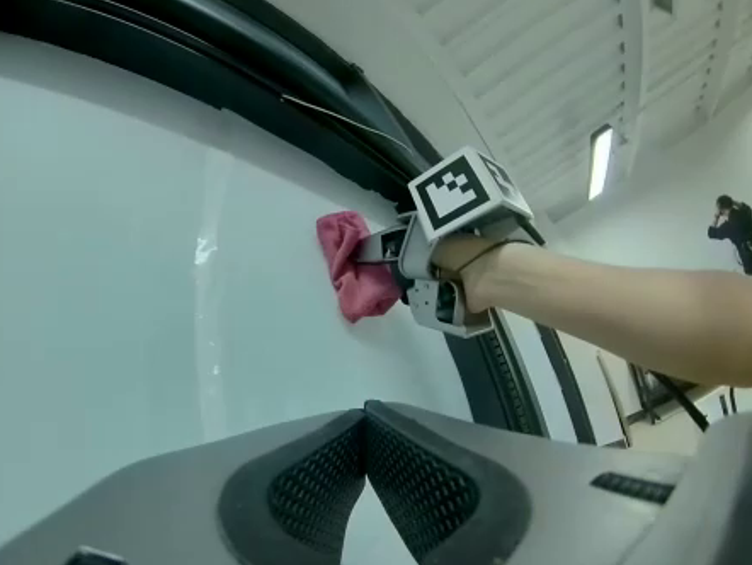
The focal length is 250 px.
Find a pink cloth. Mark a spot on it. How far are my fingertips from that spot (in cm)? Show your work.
Where the fingertips would meet: pixel (377, 399), depth ~ 11.0 cm
Pink cloth: pixel (366, 290), depth ~ 29.7 cm
Forward = object depth - fingertip depth = 29.7 - 11.0 = 18.7 cm
Right of the fingertips ~ -0.1 cm
Down from the fingertips ~ -4.4 cm
Total distance = sqrt(forward**2 + right**2 + down**2) = sqrt(18.7**2 + (-0.1)**2 + (-4.4)**2) = 19.2 cm
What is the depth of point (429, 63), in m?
1.071
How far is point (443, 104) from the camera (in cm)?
130.4
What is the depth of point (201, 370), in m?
0.154
